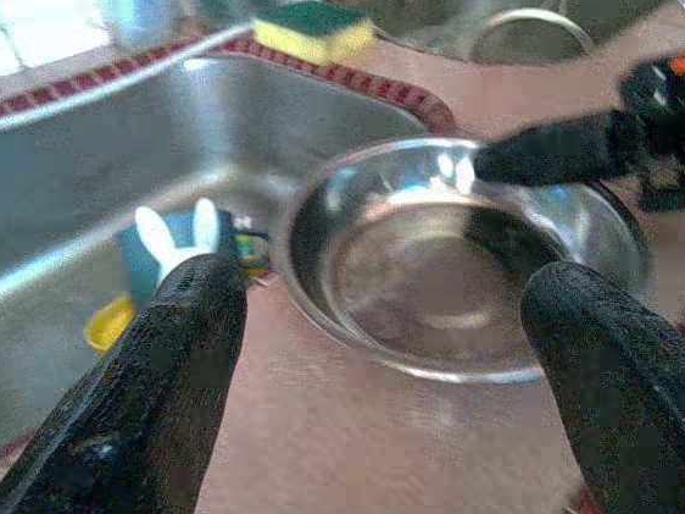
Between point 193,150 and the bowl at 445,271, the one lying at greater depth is point 193,150.
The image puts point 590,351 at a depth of 8 cm.
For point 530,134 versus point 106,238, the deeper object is point 106,238.
